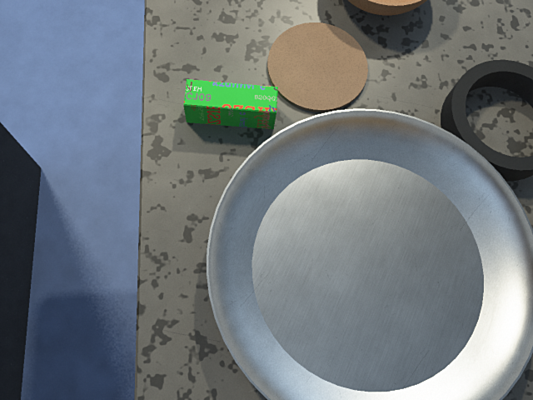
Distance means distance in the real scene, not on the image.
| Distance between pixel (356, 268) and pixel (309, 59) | 0.181 metres |
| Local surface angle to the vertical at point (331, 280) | 90° |
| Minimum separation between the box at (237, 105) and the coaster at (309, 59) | 0.009 metres |
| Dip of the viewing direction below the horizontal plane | 71° |
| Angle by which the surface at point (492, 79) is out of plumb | 0° |
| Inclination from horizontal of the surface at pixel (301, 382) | 26° |
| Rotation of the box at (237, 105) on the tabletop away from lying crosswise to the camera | 3° |
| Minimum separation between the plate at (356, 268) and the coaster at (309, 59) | 0.024 metres |
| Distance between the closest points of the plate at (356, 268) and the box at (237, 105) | 0.014 metres |
